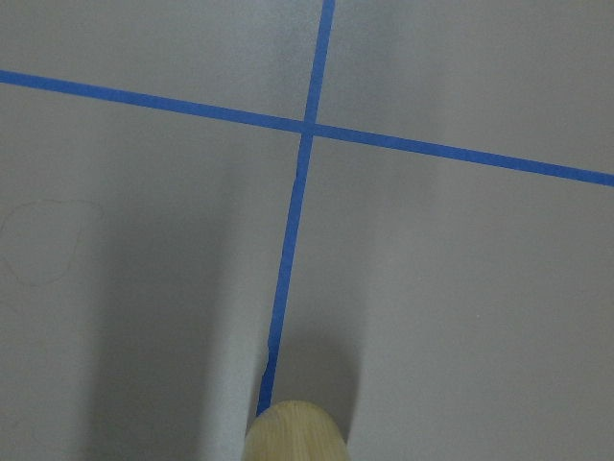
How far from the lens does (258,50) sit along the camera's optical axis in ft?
1.215

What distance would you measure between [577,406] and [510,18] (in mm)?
337

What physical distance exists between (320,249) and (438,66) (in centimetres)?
18.6

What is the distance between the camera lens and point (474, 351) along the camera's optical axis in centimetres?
37.1

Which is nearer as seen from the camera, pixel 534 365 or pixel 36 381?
pixel 36 381

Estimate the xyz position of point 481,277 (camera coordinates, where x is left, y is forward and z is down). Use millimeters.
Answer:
(-146, 374, 40)

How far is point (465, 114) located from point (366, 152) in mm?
92

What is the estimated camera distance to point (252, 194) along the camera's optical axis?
1.197 feet

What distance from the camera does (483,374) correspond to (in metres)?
0.370

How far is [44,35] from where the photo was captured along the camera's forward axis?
36.0cm

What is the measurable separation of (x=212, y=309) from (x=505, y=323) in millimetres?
244

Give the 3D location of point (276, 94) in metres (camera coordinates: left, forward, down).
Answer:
(0.026, 0.370, -0.112)

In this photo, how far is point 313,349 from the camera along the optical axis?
363 millimetres

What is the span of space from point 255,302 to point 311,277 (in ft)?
0.163

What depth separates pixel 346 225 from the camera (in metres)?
0.369

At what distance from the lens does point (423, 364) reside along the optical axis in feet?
1.207

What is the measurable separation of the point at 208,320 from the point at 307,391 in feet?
0.324

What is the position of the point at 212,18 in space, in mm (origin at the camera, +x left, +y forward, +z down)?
(80, 369, -175)

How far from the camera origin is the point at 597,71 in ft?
1.268
